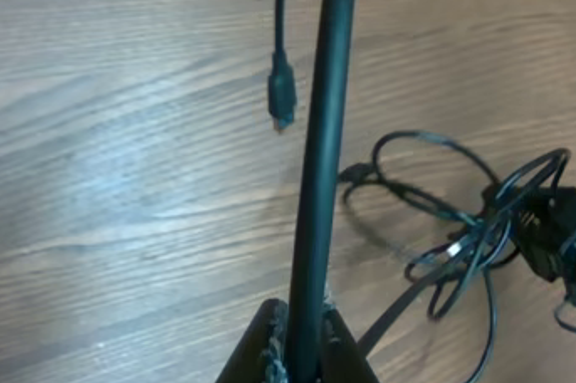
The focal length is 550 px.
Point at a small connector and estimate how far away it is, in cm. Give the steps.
Position in the image: (281, 78)
Edge pixels: (278, 52), (285, 128)
Size in the image = √((285 - 278)² + (128 - 52)²) = 76 px
Actual size ≈ 7.0 cm
Depth = focal length × actual size / size in the image = 550 × 7.0 / 76 = 50.7 cm
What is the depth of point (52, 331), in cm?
39.2
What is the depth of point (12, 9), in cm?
41.3
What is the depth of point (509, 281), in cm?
57.7
